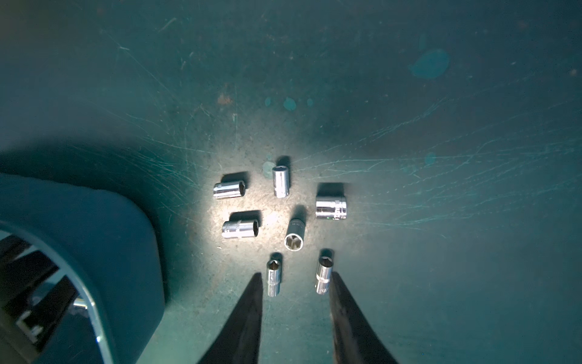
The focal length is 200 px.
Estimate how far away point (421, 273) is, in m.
0.160
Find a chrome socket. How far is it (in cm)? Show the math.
Pixel: (243, 228)
Edges: (222, 230), (258, 228)
Size in the image = sqrt((258 - 222)^2 + (230 - 228)^2) = 36 px
True size ≈ 2.8 cm
Distance = focal length * true size / size in the image = 200 * 2.8 / 36 = 15.6 cm
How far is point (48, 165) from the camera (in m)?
0.172
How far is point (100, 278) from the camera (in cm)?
12.3
